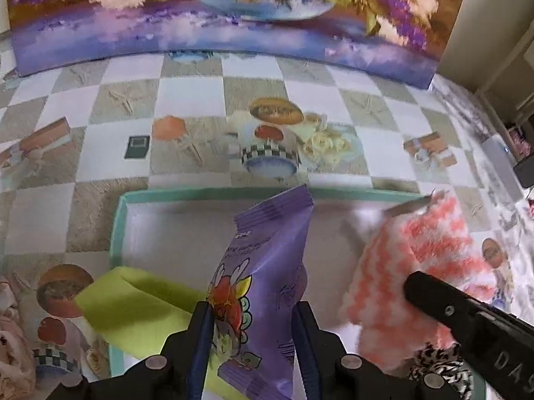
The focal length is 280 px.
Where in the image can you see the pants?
not found
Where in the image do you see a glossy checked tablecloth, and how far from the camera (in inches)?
186,91, 9.8 inches
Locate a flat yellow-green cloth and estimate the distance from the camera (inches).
141,312, 5.5 inches
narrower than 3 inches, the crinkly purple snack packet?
yes
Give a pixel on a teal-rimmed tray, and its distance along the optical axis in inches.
119,225, 6.7 inches
